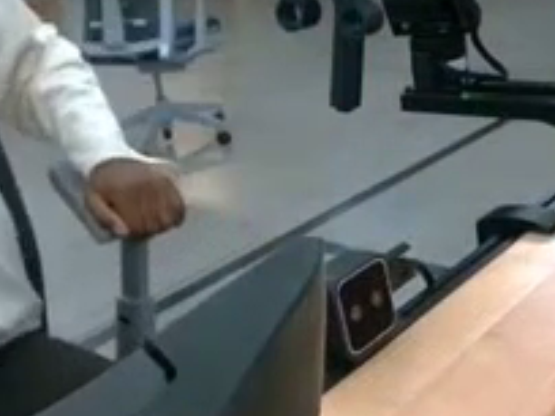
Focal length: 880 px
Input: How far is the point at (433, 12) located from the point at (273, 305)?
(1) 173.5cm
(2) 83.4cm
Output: 2
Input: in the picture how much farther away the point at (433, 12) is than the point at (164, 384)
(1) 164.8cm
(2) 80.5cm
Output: 2
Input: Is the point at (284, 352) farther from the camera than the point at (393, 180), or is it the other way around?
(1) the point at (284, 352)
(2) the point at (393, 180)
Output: 2
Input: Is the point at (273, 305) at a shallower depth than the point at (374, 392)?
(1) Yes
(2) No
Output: 1
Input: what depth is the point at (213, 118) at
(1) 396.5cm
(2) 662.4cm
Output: 1
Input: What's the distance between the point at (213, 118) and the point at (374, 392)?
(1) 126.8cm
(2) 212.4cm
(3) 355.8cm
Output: 3
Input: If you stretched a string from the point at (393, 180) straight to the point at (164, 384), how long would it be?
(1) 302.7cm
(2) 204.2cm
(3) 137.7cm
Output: 1
